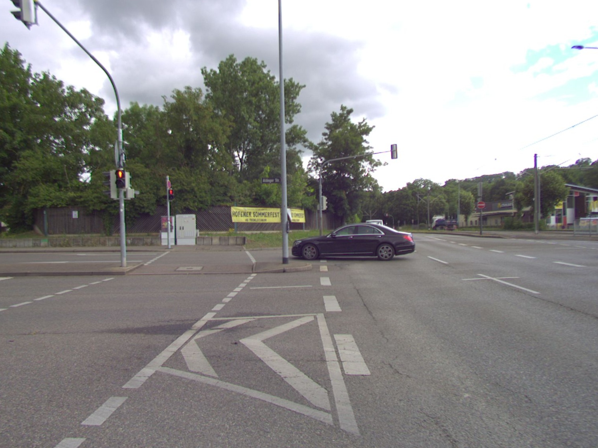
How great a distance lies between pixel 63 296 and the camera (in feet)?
27.8

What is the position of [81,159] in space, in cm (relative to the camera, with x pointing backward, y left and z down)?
(-2498, 1415, -407)

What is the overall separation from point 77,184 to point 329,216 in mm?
25675

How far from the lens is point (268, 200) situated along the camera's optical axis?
27941 millimetres

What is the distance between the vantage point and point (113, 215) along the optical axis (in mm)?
23241

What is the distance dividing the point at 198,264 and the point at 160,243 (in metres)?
9.15

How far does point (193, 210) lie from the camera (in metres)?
24.5

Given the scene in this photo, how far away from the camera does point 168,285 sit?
408 inches

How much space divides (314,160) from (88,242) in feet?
82.2

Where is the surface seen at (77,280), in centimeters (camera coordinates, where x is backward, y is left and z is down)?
(-1107, 640, 159)

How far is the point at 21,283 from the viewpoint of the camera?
10584 mm

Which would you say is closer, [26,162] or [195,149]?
[26,162]

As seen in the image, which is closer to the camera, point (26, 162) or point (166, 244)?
point (166, 244)

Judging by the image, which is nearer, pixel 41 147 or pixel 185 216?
pixel 185 216

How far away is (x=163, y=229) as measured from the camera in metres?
23.2

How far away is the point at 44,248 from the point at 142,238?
558 centimetres

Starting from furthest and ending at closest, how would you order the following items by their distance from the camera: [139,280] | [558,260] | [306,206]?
[306,206] → [558,260] → [139,280]

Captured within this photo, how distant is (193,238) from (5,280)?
1275 centimetres

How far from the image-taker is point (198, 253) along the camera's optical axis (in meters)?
20.6

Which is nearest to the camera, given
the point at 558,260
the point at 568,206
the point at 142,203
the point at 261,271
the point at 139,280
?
the point at 139,280

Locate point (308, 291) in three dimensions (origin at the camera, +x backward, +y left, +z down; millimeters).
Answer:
(-9214, -202, 1503)

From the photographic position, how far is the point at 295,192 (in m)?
30.1

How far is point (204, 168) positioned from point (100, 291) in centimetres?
1897
